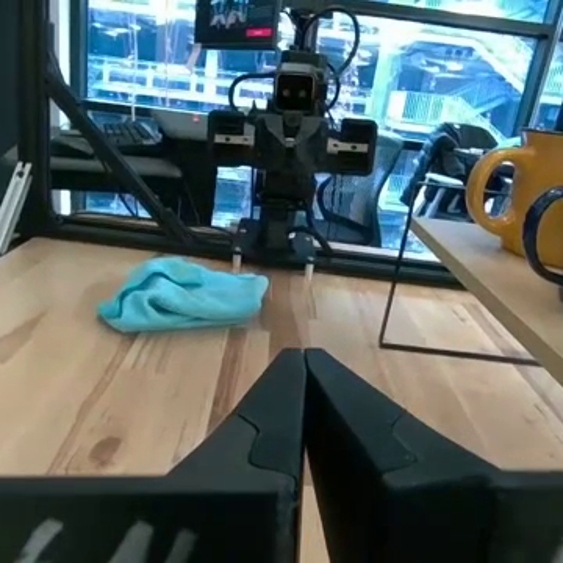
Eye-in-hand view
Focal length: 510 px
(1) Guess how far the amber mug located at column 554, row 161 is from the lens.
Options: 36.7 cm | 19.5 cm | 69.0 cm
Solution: 36.7 cm
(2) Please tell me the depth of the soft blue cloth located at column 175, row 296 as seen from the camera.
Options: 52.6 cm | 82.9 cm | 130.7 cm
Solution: 52.6 cm
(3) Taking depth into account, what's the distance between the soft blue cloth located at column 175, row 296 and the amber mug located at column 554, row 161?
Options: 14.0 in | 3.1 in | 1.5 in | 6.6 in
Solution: 14.0 in
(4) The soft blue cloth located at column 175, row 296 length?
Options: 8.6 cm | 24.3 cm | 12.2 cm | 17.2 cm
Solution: 17.2 cm
